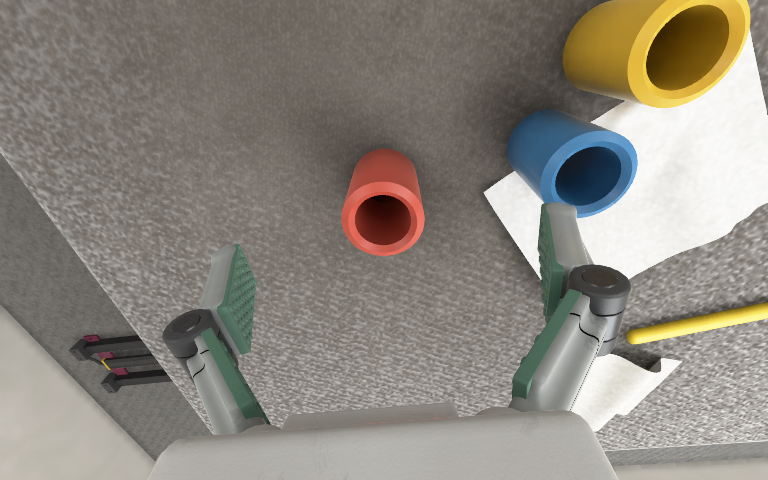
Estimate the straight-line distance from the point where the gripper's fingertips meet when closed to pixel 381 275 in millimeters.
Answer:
112

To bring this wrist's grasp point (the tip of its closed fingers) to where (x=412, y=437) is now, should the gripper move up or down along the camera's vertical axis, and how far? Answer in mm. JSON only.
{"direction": "down", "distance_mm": 30}

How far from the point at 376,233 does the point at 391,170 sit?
1.47 inches

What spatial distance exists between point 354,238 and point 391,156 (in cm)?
5.9

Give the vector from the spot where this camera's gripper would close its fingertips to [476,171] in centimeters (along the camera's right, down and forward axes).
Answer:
(6.0, -4.9, 6.3)

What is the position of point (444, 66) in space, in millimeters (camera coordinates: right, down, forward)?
(35, -100, 190)

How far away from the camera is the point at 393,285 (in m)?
0.272

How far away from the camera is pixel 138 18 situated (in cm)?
18.1

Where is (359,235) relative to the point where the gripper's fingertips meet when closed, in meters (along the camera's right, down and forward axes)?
(-0.015, -0.005, 0.021)

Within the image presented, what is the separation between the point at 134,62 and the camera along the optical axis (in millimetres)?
192

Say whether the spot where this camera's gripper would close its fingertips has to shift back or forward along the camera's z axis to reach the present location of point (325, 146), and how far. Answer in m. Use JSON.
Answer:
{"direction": "forward", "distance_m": 0.057}

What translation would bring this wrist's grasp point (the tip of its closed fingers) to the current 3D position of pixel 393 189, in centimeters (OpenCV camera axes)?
(0.3, -2.8, 0.5)

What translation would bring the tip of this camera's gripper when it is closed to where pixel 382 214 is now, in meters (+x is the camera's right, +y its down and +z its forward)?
(-0.003, -0.019, 0.057)

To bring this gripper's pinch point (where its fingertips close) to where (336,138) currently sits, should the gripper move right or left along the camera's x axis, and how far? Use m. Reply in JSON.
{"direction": "left", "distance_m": 0.032}

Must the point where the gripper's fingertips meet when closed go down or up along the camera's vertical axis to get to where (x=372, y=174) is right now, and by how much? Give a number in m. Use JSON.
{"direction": "up", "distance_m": 0.037}

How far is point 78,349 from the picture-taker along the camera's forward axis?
1.341 m

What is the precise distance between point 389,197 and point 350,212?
0.068m

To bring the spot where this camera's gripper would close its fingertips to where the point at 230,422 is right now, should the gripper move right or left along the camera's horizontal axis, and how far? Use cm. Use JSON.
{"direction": "left", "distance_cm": 4.1}

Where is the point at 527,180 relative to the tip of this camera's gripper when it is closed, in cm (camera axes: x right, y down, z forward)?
(7.8, -3.6, 2.5)

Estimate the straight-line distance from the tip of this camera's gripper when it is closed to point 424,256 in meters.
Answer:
0.104
